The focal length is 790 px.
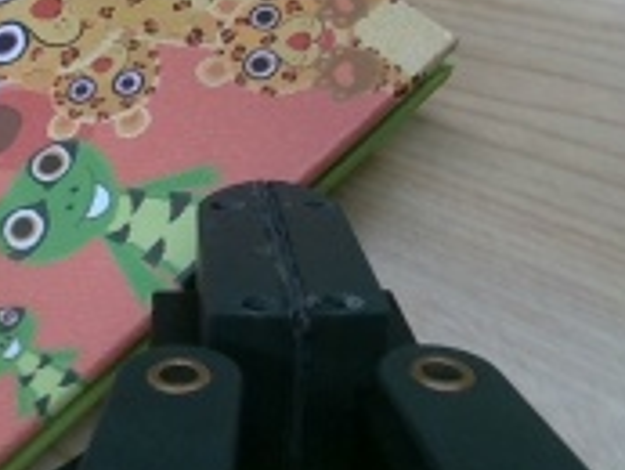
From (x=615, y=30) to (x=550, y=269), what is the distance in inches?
1.85

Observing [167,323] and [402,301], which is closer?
[167,323]

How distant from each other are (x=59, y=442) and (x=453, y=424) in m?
0.052

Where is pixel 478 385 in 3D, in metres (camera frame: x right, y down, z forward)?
(0.014, 0.013, 0.072)

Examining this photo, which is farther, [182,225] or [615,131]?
[615,131]

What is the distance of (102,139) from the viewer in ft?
0.371

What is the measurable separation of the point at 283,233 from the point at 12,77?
6.5 centimetres

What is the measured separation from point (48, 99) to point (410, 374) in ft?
0.253

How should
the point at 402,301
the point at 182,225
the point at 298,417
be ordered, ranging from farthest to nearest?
the point at 402,301
the point at 182,225
the point at 298,417

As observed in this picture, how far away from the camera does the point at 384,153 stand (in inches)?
5.31

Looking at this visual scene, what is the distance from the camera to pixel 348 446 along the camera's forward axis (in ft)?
0.253

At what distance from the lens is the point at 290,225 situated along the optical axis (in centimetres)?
8.9

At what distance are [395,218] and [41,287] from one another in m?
0.058

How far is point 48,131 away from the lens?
11.6 centimetres

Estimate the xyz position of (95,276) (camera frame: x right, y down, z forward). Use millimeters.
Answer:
(-28, 5, 99)

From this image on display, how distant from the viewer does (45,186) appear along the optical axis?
0.110 m

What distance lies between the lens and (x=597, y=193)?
13.0 centimetres

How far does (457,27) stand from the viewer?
145 millimetres

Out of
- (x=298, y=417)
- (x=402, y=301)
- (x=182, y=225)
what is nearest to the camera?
(x=298, y=417)

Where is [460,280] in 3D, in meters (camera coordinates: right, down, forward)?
(0.022, 0.007, 0.125)

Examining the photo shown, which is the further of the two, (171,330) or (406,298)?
(406,298)

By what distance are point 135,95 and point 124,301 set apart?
3.6 centimetres

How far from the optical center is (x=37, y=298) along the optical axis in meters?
0.098
